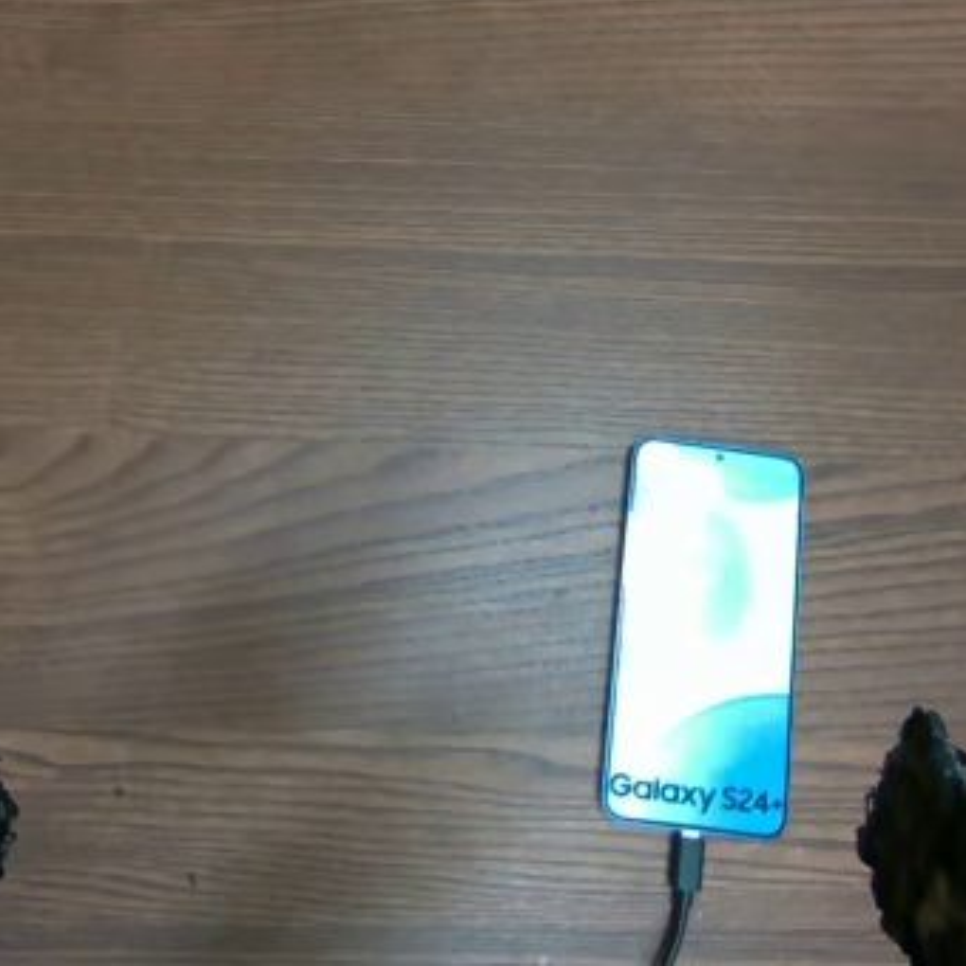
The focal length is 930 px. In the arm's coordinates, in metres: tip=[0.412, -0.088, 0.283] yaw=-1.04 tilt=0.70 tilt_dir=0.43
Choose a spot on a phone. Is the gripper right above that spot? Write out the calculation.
Phone: at (714, 524)
Going straight down, the gripper lands at: (389, 707)
Gap right in the picture ≈ 0.136 m
Gap up in the picture ≈ 0.076 m
Picture right, in the arm's axes = (cos(yaw), sin(yaw)) = (cos(-1.04), sin(-1.04)) = (0.506, -0.862)
Picture up, in the arm's axes = (-sin(yaw), cos(yaw)) = (0.862, 0.506)
Move = gap right × picture right + gap up × picture up = 0.136 × (0.506, -0.862) + 0.076 × (0.862, 0.506) = (0.134, -0.079) m
Goal = tip + move = (0.412, -0.088) + (0.134, -0.079) = (0.546, -0.167) m
Length of the move = √(0.134² + (-0.079)²) = 0.156 m
Lined up (within 0.02 m)? 0.156 ≥ 0.02, so no
